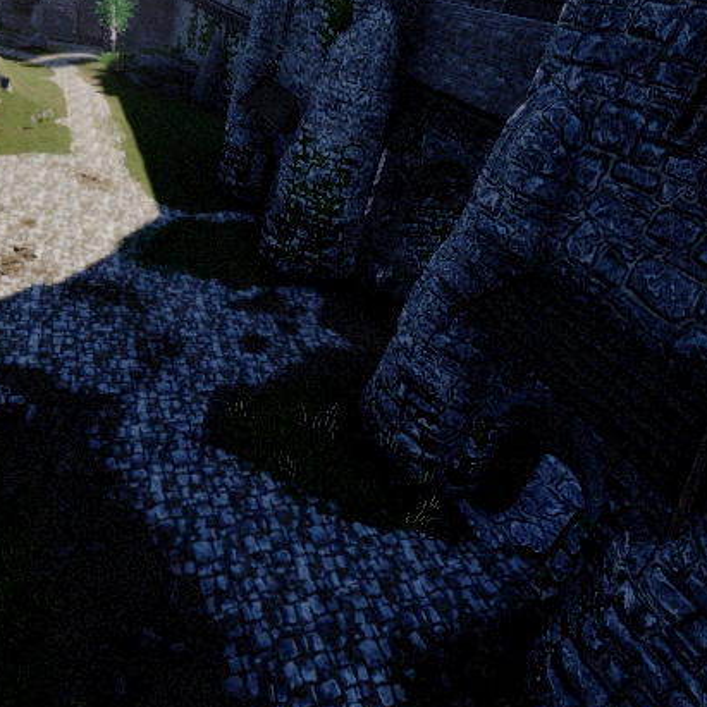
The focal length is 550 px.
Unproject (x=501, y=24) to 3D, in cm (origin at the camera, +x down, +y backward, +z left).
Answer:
(-991, -1699, -433)

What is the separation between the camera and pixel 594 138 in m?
11.3

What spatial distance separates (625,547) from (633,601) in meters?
1.00

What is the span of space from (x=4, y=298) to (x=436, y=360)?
43.7 ft

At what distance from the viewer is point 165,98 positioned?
43.5 meters

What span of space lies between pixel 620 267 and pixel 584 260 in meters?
0.78

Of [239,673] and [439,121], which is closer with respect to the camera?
[239,673]

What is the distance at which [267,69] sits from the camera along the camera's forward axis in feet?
86.1

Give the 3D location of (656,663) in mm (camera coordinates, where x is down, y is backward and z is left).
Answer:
(4840, -9581, -4643)

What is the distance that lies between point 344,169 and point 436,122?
3.73 metres

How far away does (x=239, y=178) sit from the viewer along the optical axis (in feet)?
94.4

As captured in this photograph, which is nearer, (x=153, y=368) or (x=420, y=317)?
(x=420, y=317)

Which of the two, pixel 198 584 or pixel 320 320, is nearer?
pixel 198 584

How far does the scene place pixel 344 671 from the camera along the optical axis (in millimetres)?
10665

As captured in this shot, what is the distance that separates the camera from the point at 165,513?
12.1 meters

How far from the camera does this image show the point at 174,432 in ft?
46.5

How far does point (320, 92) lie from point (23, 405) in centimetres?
1551

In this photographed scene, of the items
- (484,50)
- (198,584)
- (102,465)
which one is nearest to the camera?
(198,584)

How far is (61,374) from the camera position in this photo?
14419mm

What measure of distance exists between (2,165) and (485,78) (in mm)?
21819

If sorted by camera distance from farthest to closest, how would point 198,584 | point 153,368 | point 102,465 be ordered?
point 153,368
point 102,465
point 198,584

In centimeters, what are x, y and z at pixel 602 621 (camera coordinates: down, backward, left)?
(466, -1050, -424)

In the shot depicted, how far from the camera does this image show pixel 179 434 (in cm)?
1418
